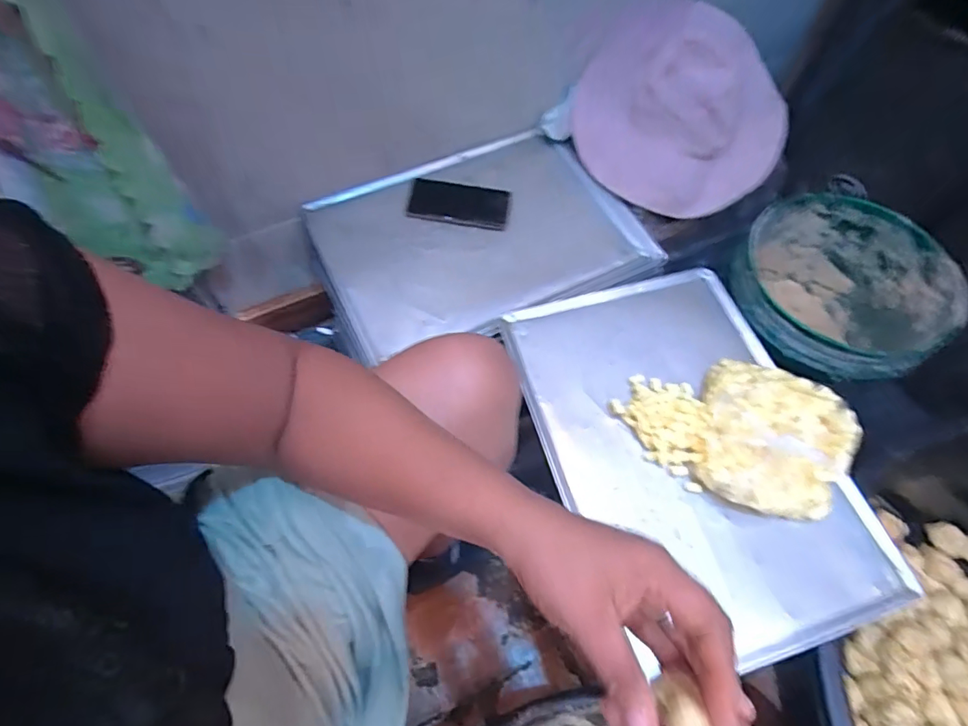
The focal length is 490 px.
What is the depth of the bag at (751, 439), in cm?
55.2
